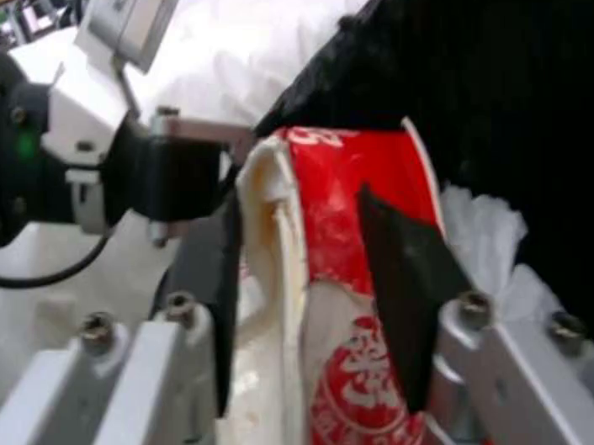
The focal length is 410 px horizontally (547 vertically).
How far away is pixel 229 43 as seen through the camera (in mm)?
506

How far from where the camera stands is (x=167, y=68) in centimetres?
49.1

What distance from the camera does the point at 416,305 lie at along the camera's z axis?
9.5 cm

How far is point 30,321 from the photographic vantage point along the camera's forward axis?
0.390 metres

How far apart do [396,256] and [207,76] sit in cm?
40.2

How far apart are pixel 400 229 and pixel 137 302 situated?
1.276 ft

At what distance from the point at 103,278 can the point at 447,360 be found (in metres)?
0.404

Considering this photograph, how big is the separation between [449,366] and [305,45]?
0.447 m

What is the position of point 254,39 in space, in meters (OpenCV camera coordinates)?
(-0.052, -0.167, 0.499)

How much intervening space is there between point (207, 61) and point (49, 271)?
0.798 feet

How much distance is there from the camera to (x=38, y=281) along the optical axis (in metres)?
0.375

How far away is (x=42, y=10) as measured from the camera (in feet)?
13.415

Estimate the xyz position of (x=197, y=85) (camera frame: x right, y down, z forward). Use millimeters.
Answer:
(-113, -116, 460)

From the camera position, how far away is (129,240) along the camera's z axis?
1.380 feet

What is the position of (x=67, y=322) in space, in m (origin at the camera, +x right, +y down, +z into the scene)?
(-0.235, 0.077, 0.405)

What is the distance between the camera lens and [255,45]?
1.620ft

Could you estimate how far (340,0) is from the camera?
53.3cm
